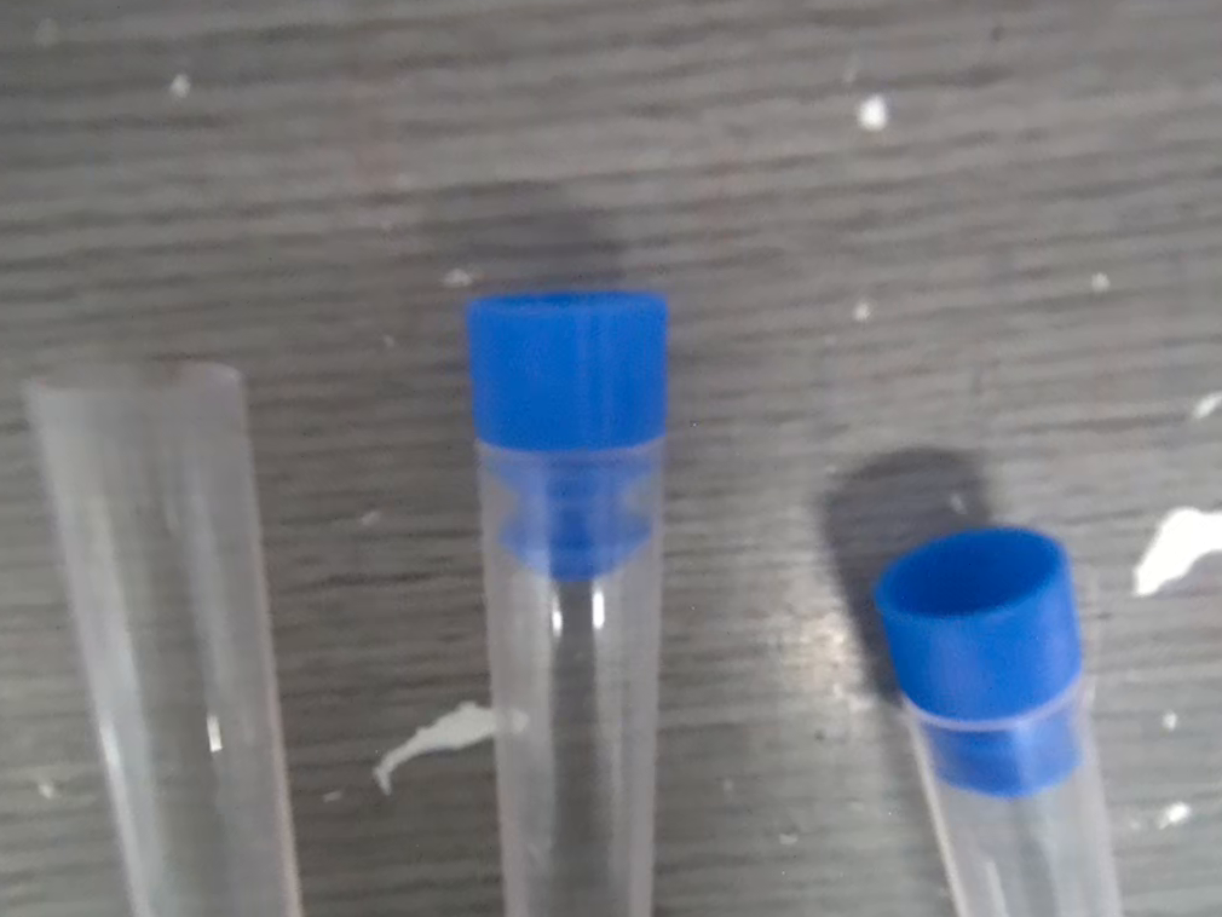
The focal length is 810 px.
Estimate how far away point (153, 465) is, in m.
0.073
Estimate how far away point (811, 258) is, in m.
0.069
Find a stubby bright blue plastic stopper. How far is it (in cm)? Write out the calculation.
Position in the image: (973, 598)
Edge pixels: (958, 534), (1029, 792)
Size in pixels = sqrt((1029 - 958)**2 + (792 - 534)**2) = 268 px
True size ~ 2.3 cm
Distance = focal length * true size / size in pixels = 810 * 2.3 / 268 = 7.0 cm
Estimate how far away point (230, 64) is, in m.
0.063
